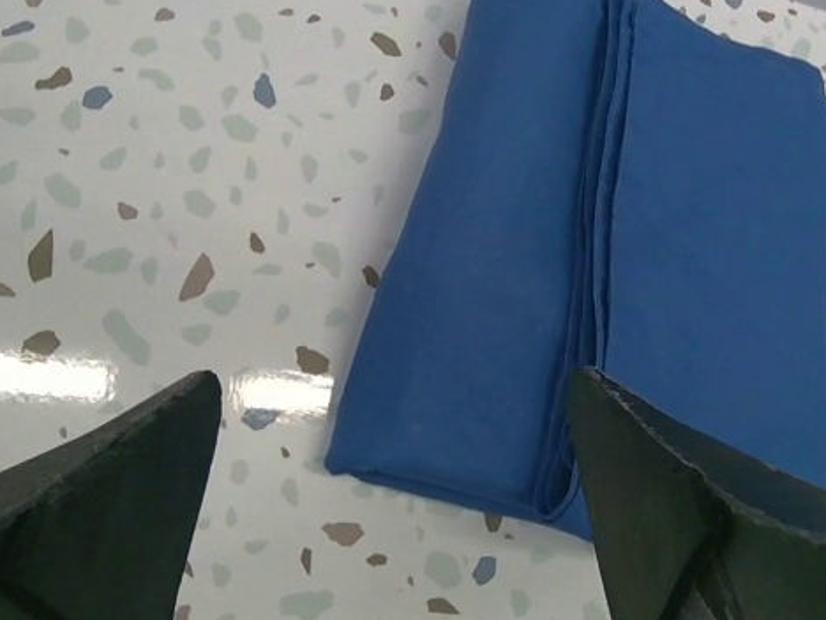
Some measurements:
Please say distance from gripper finger tip until the royal-blue cloth located at <623, 204>.
Options: 244 millimetres | 401 millimetres
244 millimetres
